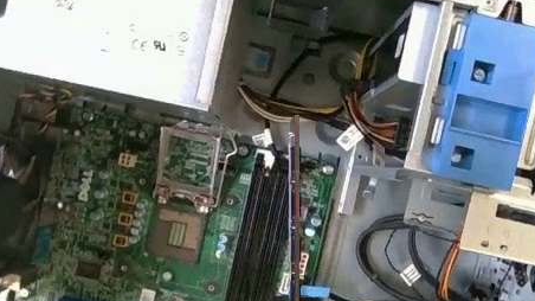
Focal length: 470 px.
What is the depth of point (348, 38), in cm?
39.0
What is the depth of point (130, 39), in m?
0.24
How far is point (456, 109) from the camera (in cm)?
23.7
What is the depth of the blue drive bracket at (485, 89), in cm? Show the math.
Actual size ≈ 8.2 cm
Endpoints: (463, 182), (503, 21)
Size in pixels = √((503 - 463)² + (182 - 21)²) = 166 px
Distance = focal length × actual size / size in pixels = 470 × 8.2 / 166 = 23.2 cm
